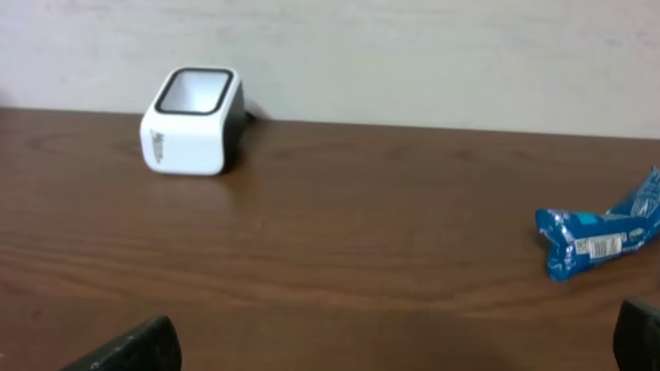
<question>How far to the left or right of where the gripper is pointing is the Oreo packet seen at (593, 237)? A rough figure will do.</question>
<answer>17 centimetres to the right, more or less.</answer>
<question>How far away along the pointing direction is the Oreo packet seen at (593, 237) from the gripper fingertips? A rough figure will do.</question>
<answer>The Oreo packet seen at (593, 237) is 24 centimetres ahead.</answer>
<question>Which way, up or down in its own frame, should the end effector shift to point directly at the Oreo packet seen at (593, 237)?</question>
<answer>In the gripper's own frame, pointing straight at the Oreo packet seen at (593, 237) requires the gripper to move down.</answer>
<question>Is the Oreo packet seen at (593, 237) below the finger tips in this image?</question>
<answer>No.</answer>
